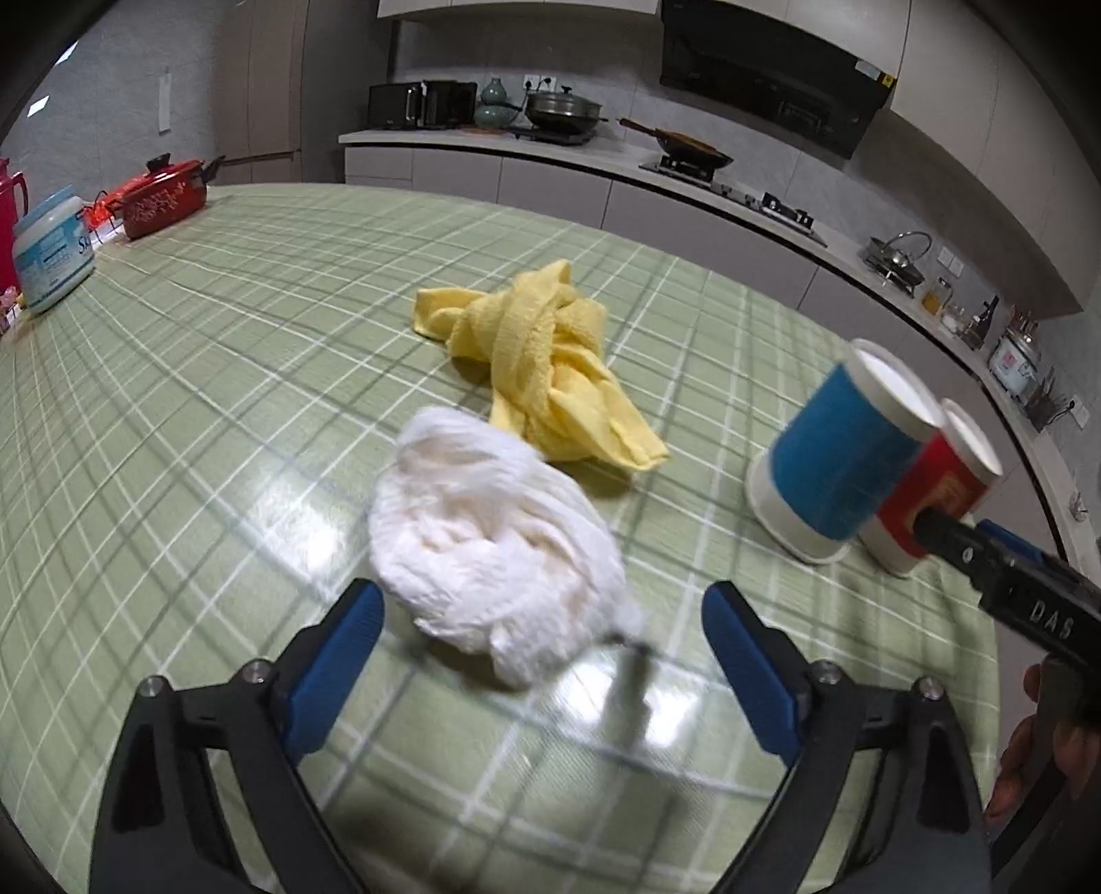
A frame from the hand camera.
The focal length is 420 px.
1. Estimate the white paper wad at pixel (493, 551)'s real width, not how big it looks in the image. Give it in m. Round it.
roughly 0.08 meters
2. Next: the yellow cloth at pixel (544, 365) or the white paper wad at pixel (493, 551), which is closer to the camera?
the white paper wad
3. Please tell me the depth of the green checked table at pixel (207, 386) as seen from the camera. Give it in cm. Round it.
roughly 17 centimeters
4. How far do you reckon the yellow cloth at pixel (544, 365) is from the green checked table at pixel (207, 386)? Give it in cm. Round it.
roughly 18 centimeters
